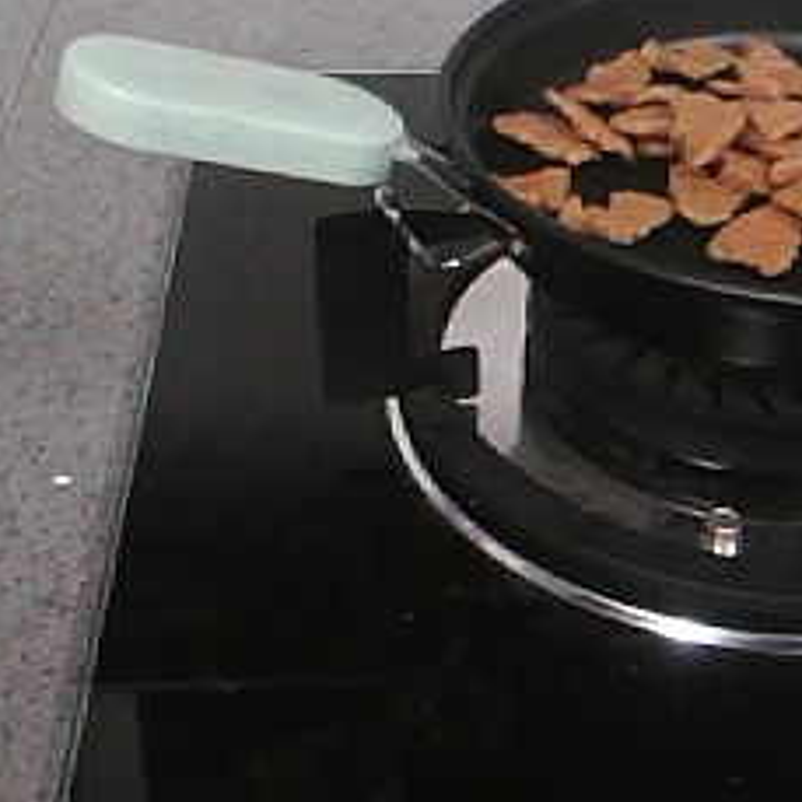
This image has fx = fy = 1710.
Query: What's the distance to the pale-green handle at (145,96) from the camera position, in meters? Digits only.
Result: 0.302
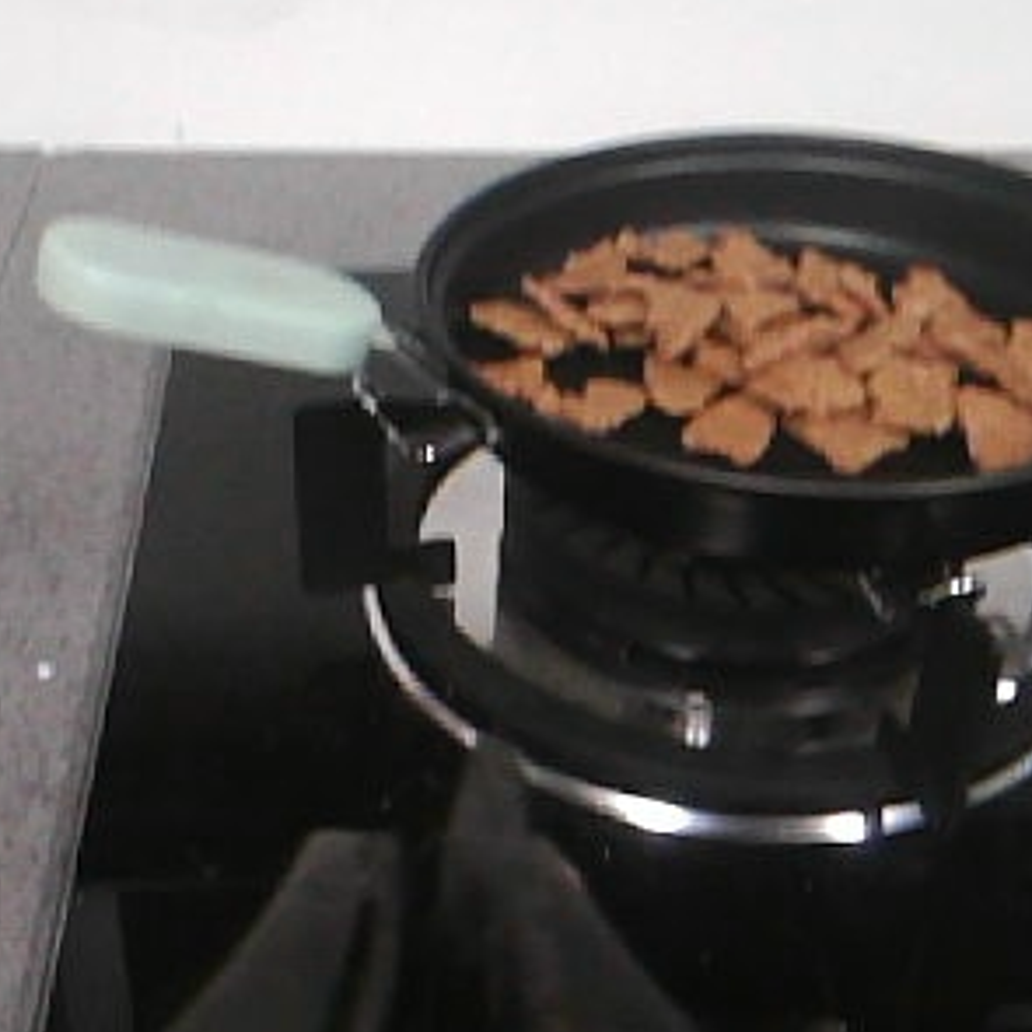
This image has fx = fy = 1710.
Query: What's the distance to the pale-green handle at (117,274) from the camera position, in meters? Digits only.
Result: 0.306
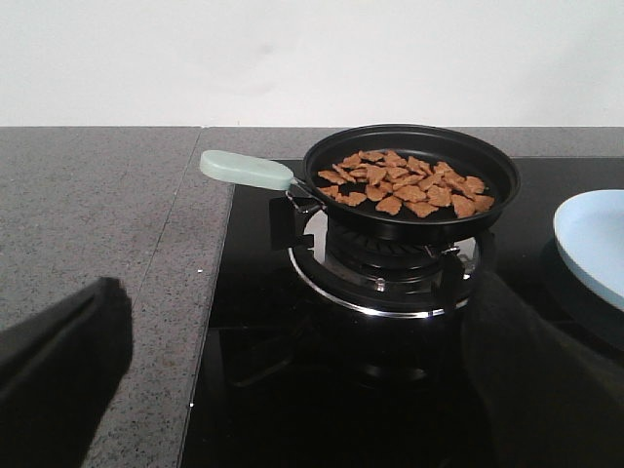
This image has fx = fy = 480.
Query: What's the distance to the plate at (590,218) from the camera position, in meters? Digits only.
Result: 0.440
